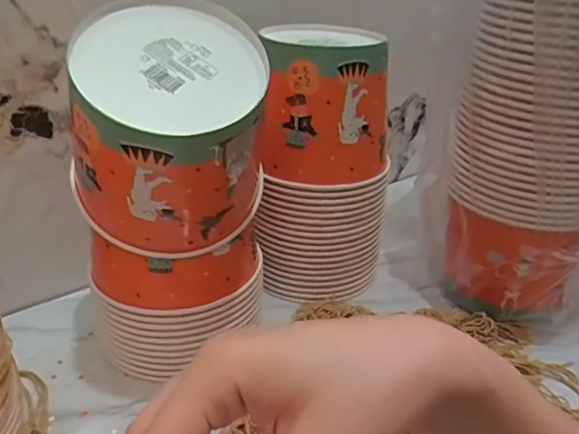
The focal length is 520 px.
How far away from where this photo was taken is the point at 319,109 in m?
0.487

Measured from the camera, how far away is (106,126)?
1.051 feet

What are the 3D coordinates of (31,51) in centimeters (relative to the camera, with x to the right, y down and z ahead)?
(-23.1, -14.9, 46.3)

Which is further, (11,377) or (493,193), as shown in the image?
(493,193)

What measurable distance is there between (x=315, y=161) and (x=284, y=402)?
0.346 metres

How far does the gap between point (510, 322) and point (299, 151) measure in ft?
0.919

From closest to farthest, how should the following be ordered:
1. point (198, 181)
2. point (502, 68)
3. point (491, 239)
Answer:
point (198, 181) → point (502, 68) → point (491, 239)

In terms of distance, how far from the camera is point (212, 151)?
0.340 metres

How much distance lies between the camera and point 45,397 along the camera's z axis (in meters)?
0.457

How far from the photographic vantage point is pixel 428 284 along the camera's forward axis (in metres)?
0.619

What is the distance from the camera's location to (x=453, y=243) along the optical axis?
1.788 feet

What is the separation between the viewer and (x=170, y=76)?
0.351 m

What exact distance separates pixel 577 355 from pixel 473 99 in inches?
10.70

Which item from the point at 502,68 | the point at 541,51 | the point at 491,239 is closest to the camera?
the point at 541,51

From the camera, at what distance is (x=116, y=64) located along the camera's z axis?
1.129 ft

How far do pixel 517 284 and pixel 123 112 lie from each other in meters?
0.408

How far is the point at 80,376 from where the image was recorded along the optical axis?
1.572 feet

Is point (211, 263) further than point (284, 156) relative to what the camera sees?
No

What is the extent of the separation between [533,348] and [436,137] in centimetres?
23.5

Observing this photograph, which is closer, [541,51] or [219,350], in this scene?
[219,350]

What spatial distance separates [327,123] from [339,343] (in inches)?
12.93

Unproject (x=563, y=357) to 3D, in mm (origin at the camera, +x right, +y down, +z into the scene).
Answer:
(269, 138, 508)

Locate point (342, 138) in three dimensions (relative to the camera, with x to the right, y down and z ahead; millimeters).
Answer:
(51, -77, 502)
